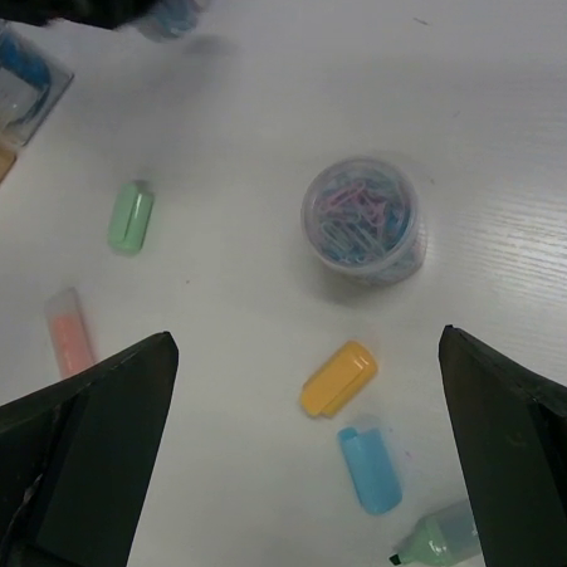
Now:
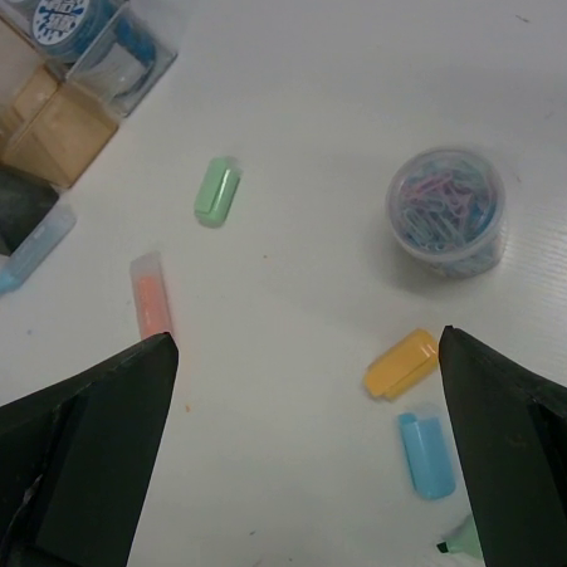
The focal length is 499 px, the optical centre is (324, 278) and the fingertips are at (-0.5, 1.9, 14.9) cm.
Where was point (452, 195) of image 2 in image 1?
[367, 205]
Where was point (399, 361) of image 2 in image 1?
[333, 376]
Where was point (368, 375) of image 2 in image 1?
[304, 393]
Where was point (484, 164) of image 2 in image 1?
[394, 171]
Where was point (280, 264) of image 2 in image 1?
[204, 288]
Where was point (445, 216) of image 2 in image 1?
[363, 227]
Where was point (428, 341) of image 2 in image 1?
[360, 353]
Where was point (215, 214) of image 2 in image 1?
[130, 242]
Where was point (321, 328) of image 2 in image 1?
[252, 351]
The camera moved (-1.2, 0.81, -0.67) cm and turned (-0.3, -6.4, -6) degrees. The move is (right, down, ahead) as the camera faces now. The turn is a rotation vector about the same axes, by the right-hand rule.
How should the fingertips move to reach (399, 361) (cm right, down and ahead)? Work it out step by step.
Match in image 1: (333, 376)
Lens distortion: small
Corrected for the turn = (333, 376) rotated by (0.3, 6.4, 6) degrees = (379, 377)
Shift in x = 379 - 399 = -20 px
Pixels from centre = 379 - 324 = 55 px
Depth = (focal length * move right - pixels from centre * move ahead) / shift = (499 * (-1.2) - 55 * (-0.67)) / (-20) = (-598.8 - (-36.85)) / (-20) = -561.95 / (-20) = 28.1 cm
Right of the camera = (x - centre x) * depth / focal length = (399 - 324) * 28.1 / 499 = 4.2 cm
Down from the camera = (y - centre y) * depth / focal length = (361 - 278) * 28.1 / 499 = 4.7 cm
Offset = (right, down, depth) - fingertips = (4.2, 4.7, 28.1) - (-0.5, 1.9, 14.9) = (4.7, 2.8, 13.2) cm
Between the fingers? no
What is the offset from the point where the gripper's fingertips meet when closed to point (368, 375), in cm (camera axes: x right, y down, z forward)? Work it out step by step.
Match in image 1: (304, 393)
Lens distortion: small
Corrected for the turn = (304, 393) rotated by (0.3, 6.4, 6) degrees = (348, 391)
Shift in x = 348 - 368 = -20 px
Pixels from centre = 348 - 324 = 24 px
Depth = (focal length * move right - pixels from centre * move ahead) / shift = (499 * (-1.2) - 24 * (-0.67)) / (-20) = (-598.8 - (-16.08)) / (-20) = -582.72 / (-20) = 29.1 cm
Right of the camera = (x - centre x) * depth / focal length = (368 - 324) * 29.1 / 499 = 2.6 cm
Down from the camera = (y - centre y) * depth / focal length = (375 - 278) * 29.1 / 499 = 5.7 cm
Offset = (right, down, depth) - fingertips = (2.6, 5.7, 29.1) - (-0.5, 1.9, 14.9) = (3.1, 3.8, 14.2) cm
Between the fingers? no
